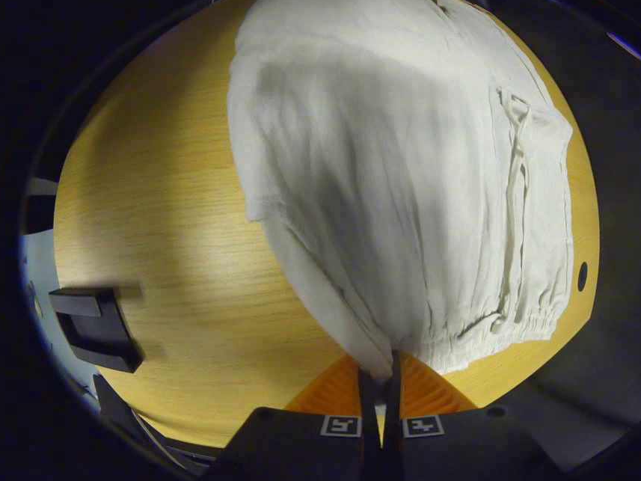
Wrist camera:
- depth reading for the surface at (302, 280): 11.6 cm
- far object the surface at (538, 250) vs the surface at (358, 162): the surface at (538, 250)
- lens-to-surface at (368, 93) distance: 12.6 cm
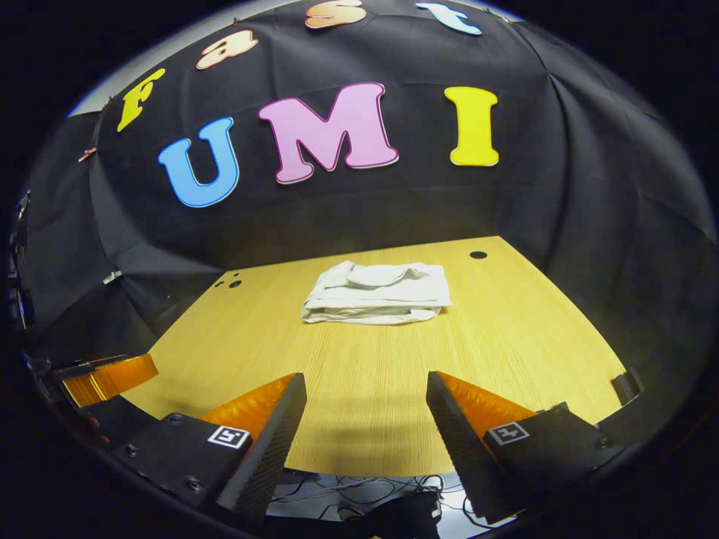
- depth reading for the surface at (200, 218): 70.7 cm
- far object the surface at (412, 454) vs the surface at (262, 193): the surface at (262, 193)
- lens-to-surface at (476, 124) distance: 51.9 cm
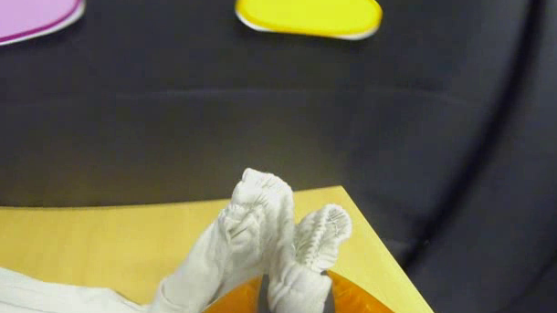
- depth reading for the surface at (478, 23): 32.9 cm
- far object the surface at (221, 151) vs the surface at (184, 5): the surface at (221, 151)
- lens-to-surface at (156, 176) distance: 39.2 cm
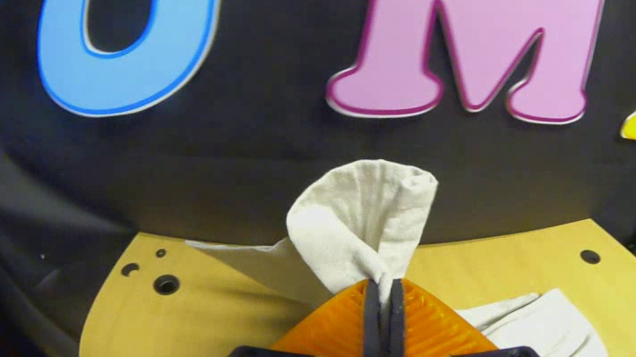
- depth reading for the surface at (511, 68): 23.6 cm
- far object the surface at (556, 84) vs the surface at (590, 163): the surface at (590, 163)
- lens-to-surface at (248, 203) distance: 40.3 cm
